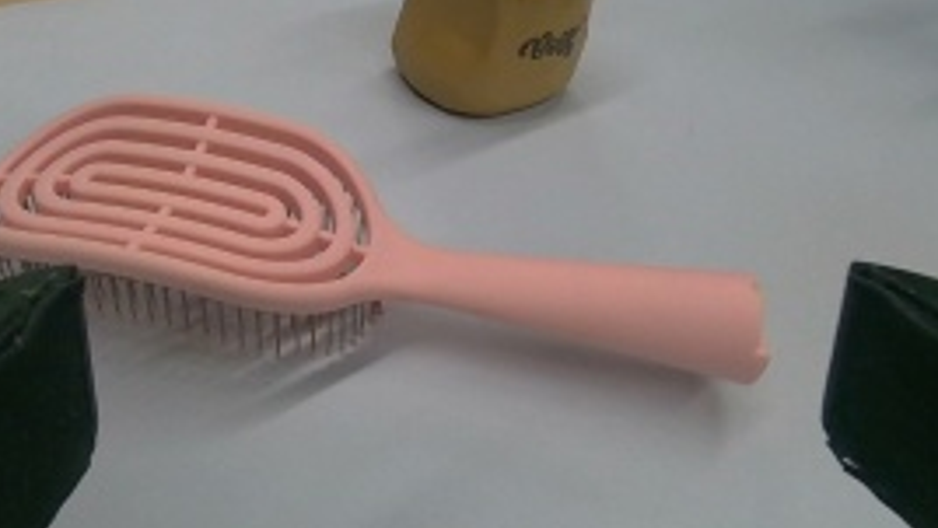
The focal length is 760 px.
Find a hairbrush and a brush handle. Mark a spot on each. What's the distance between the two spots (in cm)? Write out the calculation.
Hairbrush: pixel (225, 232), depth ≈ 20.1 cm
Brush handle: pixel (670, 316), depth ≈ 20.1 cm
Offset in the image plane ≈ 11.9 cm
Depth offset = 20.1 - 20.1 = 0.0 cm
Total distance = √(offset in the image plane² + depth offset²) = √(11.9² + 0.0²) = 11.9 cm
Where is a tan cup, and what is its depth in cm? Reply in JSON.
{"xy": [495, 15], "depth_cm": 29.7}
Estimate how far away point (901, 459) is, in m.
0.078
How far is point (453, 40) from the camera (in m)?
0.308
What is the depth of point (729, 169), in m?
0.315
